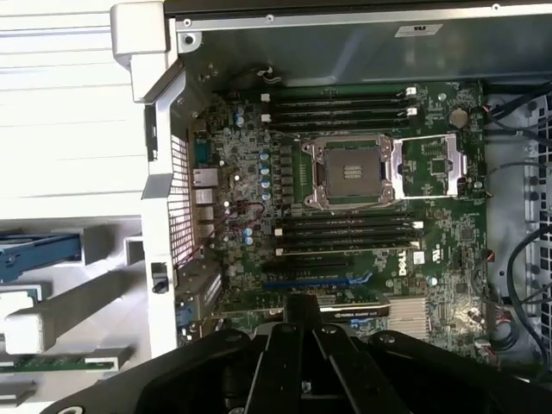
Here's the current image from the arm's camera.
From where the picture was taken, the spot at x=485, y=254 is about 14.2 inches away.
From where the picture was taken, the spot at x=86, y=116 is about 14.7 inches away.
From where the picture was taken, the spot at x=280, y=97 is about 13.7 inches away.
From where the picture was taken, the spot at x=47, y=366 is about 14.1 inches away.
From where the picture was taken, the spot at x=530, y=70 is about 13.6 inches away.
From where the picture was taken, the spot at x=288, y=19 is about 8.1 inches away.
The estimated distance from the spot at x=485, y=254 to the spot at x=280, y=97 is 10.8 inches.
